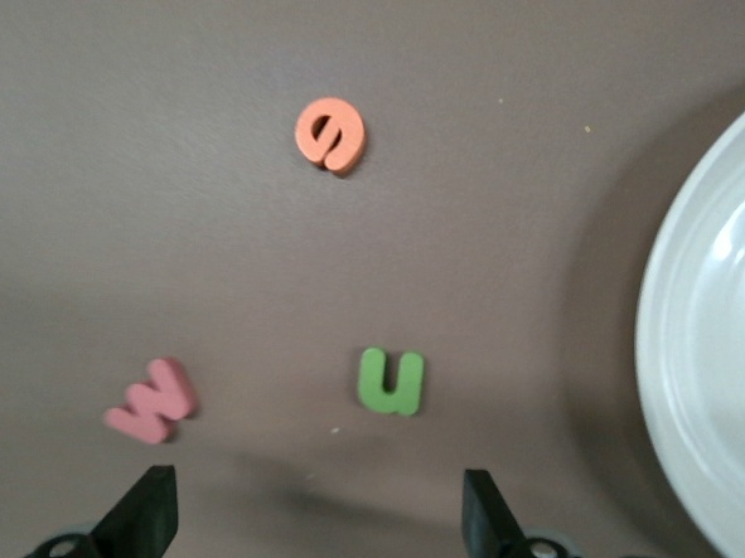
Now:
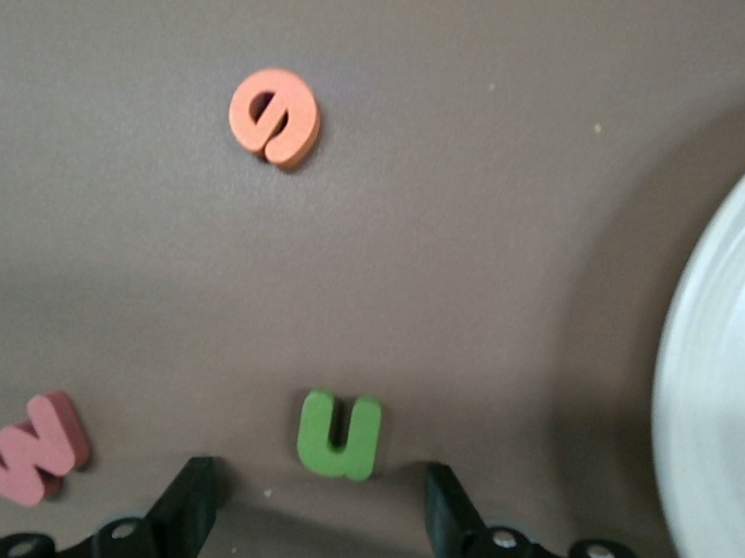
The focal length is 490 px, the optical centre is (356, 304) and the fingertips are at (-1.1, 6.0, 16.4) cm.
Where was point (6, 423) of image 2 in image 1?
[133, 381]
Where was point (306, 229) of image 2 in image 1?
[358, 221]
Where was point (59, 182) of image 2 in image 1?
[163, 193]
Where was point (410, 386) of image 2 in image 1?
[444, 341]
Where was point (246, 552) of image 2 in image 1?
[320, 477]
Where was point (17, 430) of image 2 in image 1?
[142, 385]
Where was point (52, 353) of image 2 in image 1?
[163, 327]
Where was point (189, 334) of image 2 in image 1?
[269, 307]
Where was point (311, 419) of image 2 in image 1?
[368, 369]
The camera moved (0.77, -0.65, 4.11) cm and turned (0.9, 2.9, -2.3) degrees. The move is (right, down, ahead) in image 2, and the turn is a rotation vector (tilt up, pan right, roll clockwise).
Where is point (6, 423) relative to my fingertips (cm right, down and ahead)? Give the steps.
In image 1: (133, 381)
Lens distortion: small
With the camera's turn undone = (133, 381) rotated by (-0.9, -2.9, 2.3) degrees = (99, 381)
Disparity in x = 99 − 6 = 93 px
Pixels from centre = 99 − 356 = -257 px
Depth = (focal length × move right − pixels from centre × move ahead) / disparity = (490 × 0.77 − (-257) × 4.11) / 93 = (377.3 − (-1056.27)) / 93 = 1433.57 / 93 = 15.4 cm
Right of the camera = (x − centre x) × depth / focal length = (6 − 356) × 15.4 / 490 = -11.0 cm
Down from the camera = (y − centre y) × depth / focal length = (423 − 304) × 15.4 / 490 = 3.7 cm
From the fingertips = (right, down, depth) − fingertips = (-11.0, 3.7, 15.4) − (-1.1, 6.0, 16.4) = (-9.9, -2.3, -1.0) cm
Between the fingers? no
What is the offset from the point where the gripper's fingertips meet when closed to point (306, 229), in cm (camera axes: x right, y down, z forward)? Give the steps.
In image 1: (358, 221)
Lens distortion: small
With the camera's turn undone = (358, 221) rotated by (-0.9, -2.9, 2.3) degrees = (336, 228)
Disparity in x = 336 − 306 = 30 px
Pixels from centre = 336 − 356 = -20 px
Depth = (focal length × move right − pixels from centre × move ahead) / disparity = (490 × 0.77 − (-20) × 4.11) / 30 = (377.3 − (-82.2)) / 30 = 459.5 / 30 = 15.3 cm
Right of the camera = (x − centre x) × depth / focal length = (306 − 356) × 15.3 / 490 = -1.6 cm
Down from the camera = (y − centre y) × depth / focal length = (229 − 304) × 15.3 / 490 = -2.3 cm
From the fingertips = (right, down, depth) − fingertips = (-1.6, -2.3, 15.3) − (-1.1, 6.0, 16.4) = (-0.5, -8.3, -1.1) cm
Between the fingers? no
